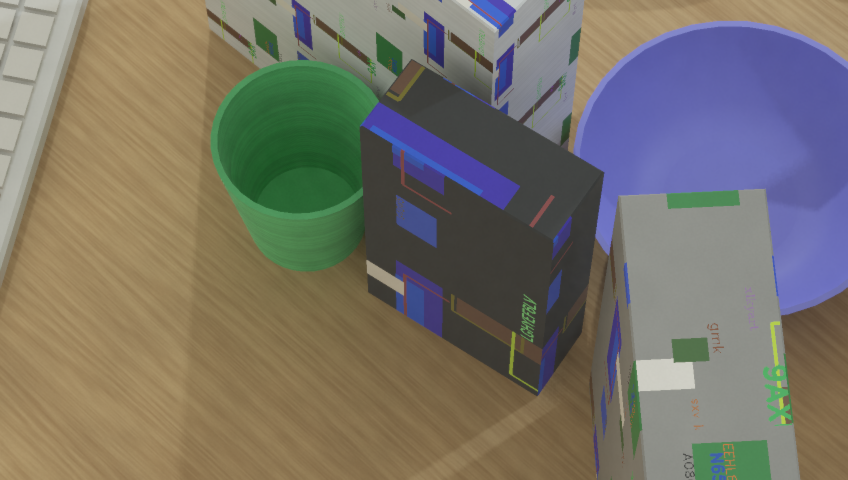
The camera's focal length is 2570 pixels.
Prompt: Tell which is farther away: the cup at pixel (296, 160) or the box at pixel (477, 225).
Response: cup

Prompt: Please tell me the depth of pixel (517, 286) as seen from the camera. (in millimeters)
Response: 1075

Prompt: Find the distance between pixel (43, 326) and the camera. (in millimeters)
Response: 1184

